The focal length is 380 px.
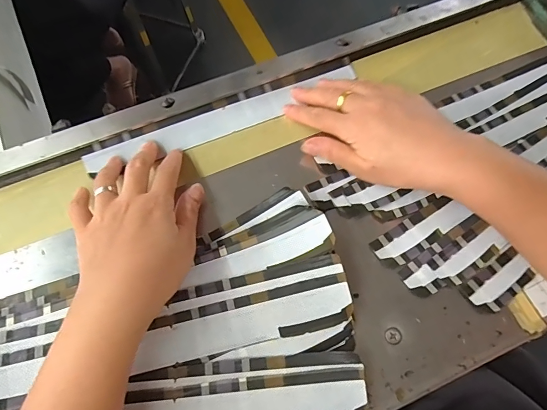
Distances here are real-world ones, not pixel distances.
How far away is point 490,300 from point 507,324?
2.1cm

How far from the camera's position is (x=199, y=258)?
30.0cm

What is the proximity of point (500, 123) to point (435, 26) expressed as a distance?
0.122m

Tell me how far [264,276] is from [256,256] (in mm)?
17

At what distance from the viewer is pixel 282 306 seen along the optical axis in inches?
11.21

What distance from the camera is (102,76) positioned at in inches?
46.05

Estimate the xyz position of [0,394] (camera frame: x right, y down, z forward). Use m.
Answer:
(-0.181, 0.126, 0.253)

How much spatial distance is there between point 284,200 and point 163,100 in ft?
0.504

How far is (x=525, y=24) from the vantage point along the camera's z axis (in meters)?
0.401

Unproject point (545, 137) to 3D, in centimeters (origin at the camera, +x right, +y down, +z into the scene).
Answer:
(24.5, -6.1, 34.5)

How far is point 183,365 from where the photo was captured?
272 mm

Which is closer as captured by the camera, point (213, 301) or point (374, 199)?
point (213, 301)

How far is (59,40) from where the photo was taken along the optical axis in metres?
0.821

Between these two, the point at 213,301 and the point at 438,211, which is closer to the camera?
the point at 213,301

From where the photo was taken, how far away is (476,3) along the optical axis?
0.401 meters

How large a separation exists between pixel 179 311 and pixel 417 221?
0.667 feet

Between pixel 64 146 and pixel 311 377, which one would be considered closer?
pixel 311 377

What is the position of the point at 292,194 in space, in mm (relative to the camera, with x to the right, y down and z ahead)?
(15, -9, 305)

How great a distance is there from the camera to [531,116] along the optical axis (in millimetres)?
353

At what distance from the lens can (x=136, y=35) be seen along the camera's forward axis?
42.17 inches

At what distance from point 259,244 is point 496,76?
0.286m

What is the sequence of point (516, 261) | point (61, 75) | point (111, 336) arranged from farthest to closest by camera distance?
point (61, 75), point (516, 261), point (111, 336)

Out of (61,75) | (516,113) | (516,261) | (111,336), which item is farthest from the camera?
(61,75)
